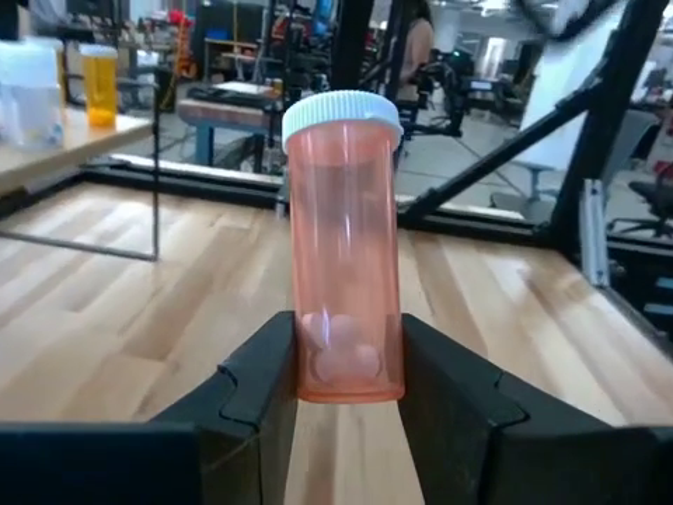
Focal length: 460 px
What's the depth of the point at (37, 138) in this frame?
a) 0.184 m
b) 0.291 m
b) 0.291 m

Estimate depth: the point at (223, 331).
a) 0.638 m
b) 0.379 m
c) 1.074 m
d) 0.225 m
b) 0.379 m

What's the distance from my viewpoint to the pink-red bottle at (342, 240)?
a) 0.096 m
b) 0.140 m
a) 0.096 m

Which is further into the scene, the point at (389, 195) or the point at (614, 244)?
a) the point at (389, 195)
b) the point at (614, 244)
b) the point at (614, 244)

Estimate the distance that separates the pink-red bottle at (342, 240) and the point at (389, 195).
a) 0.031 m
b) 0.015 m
b) 0.015 m

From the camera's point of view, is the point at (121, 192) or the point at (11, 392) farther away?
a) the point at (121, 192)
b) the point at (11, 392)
a) the point at (121, 192)

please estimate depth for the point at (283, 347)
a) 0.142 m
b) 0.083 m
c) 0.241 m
b) 0.083 m

